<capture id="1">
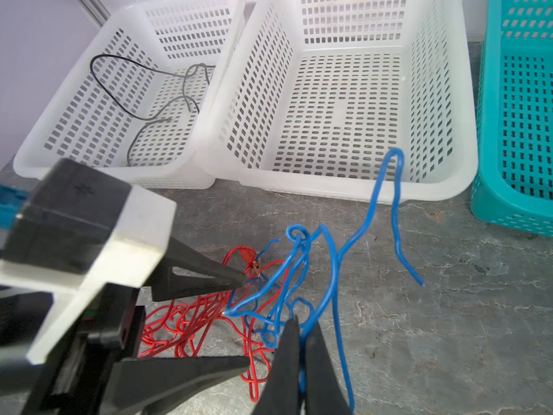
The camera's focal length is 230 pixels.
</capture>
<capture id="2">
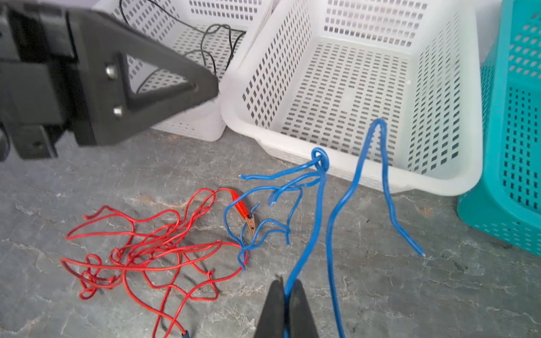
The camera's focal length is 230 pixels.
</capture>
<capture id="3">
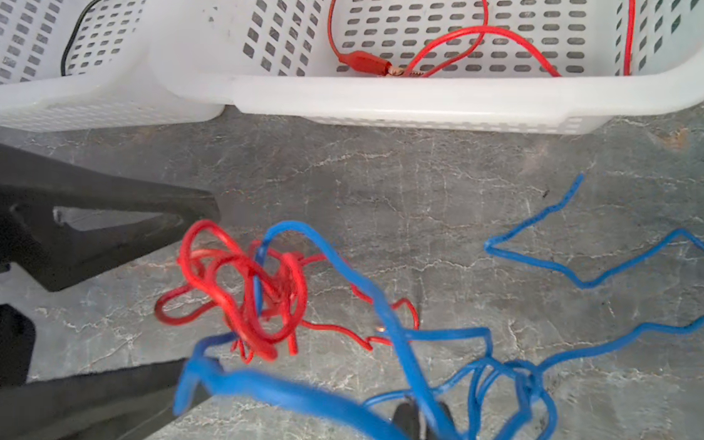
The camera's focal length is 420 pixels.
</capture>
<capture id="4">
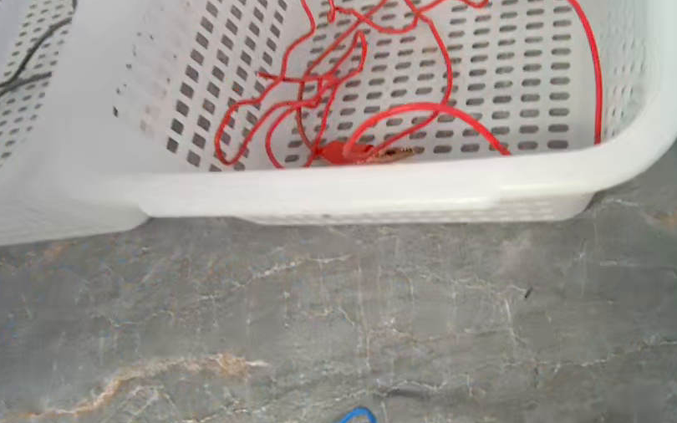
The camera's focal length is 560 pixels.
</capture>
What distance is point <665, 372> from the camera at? Its depth is about 22 centimetres.
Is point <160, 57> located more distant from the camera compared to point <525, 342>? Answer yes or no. Yes.
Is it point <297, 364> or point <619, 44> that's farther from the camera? Farther: point <297, 364>
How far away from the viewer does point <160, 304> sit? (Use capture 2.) 27 centimetres.
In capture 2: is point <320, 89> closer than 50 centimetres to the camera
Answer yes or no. Yes.
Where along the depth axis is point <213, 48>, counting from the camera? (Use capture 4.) Estimated at 35 centimetres.
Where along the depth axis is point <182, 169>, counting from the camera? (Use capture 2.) I'd estimate 34 centimetres.
